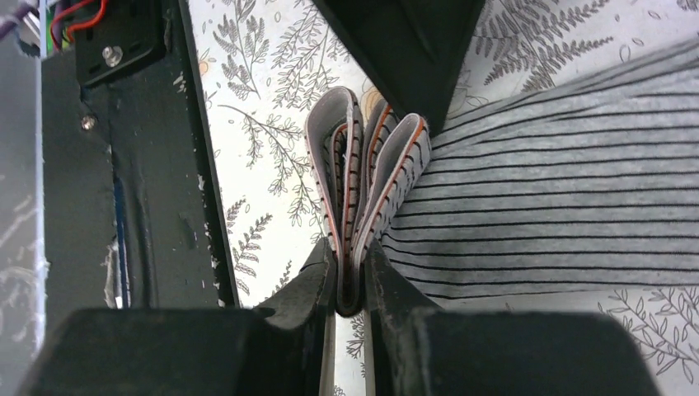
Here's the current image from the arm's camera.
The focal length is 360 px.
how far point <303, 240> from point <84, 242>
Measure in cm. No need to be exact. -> 15 centimeters
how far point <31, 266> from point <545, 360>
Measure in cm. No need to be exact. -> 30 centimeters
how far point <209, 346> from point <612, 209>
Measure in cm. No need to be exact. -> 17 centimeters
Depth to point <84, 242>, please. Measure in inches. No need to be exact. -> About 9 inches from the camera.
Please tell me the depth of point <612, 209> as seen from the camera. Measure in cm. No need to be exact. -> That's 15 centimeters.
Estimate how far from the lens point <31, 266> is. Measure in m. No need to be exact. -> About 0.23 meters from the camera.
